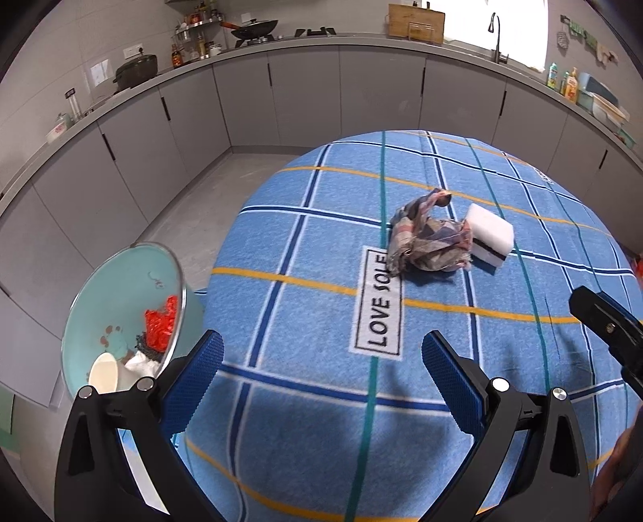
From where this photo was taken, how far away is point column 465, row 339? Answer in a sentence.
=> Point column 465, row 339 sits 158 millimetres from the camera.
I want to know how far point column 174, row 115 is from the camera. Answer in a sentence.
=> Along the camera's viewing axis, point column 174, row 115 is 1005 millimetres out.
How far away does point column 326, row 76 sit from the point where this was shot? Answer in a sentence.
=> The estimated depth of point column 326, row 76 from the camera is 1028 millimetres.
Give me the difference in range between point column 353, row 74 and point column 312, row 425, the first being farther. Answer in a sentence.
=> Relative to point column 312, row 425, point column 353, row 74 is further back by 856 millimetres.
i need the depth for point column 278, row 195
Answer in a sentence.
=> The estimated depth of point column 278, row 195 from the camera is 259 millimetres.
What's the distance between point column 174, row 115 and point column 465, row 339? Answer in a sentence.
=> The distance separating point column 174, row 115 and point column 465, row 339 is roughly 1525 millimetres.
600 millimetres — is point column 272, row 111 closer than that to the camera? Return a boolean.
=> false
